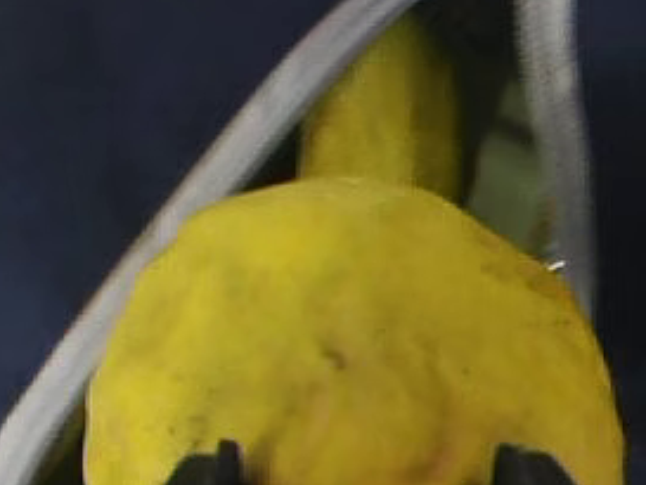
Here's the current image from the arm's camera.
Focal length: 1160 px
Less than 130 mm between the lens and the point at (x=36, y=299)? No.
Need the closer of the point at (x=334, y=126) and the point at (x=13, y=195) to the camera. point at (x=13, y=195)
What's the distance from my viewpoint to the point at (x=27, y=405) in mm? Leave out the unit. 198
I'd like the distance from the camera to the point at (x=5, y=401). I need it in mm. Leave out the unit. 201
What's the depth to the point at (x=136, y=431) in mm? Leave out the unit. 133
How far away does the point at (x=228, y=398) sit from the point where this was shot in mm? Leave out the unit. 123
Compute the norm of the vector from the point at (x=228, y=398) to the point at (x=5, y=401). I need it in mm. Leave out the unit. 90
